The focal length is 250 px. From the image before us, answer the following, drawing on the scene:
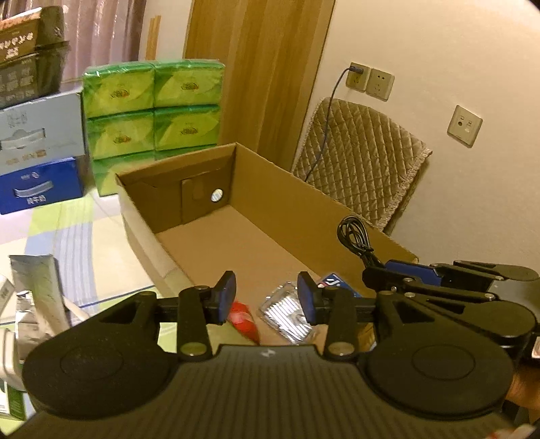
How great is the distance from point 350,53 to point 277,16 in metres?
0.270

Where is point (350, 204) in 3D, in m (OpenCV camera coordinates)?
(0.255, -0.034, 0.748)

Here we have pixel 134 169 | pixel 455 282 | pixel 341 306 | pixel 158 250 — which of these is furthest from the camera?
pixel 134 169

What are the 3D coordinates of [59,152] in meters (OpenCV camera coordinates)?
(-0.380, -0.114, 0.331)

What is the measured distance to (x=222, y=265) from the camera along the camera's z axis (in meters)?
0.363

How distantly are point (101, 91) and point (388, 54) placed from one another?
745 millimetres

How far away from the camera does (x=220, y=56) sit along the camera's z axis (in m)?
0.582

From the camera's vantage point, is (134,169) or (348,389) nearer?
(348,389)

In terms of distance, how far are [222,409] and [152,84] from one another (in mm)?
454

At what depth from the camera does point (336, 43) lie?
704 mm

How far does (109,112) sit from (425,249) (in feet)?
2.833

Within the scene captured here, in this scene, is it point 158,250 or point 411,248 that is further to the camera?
point 411,248

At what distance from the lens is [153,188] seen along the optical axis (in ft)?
1.077

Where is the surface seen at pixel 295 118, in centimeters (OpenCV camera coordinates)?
(10.2, -36.1, 89.0)

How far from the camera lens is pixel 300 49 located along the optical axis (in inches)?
27.71

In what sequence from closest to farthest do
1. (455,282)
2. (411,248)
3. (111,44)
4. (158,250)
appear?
1. (455,282)
2. (158,250)
3. (411,248)
4. (111,44)

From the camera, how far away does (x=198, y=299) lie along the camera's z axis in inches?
3.58

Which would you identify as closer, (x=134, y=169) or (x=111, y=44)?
(x=134, y=169)

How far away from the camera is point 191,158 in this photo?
13.81 inches

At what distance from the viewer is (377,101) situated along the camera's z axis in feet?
2.180

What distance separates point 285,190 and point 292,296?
15.3cm

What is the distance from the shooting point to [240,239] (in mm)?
414

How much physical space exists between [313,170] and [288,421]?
85.0 cm
